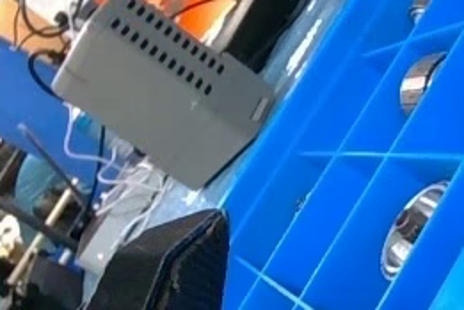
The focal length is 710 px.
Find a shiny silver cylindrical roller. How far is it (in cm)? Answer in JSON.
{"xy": [420, 77], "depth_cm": 25.5}
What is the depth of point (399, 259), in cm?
21.3
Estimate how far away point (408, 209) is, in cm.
22.0
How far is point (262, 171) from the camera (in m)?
0.330
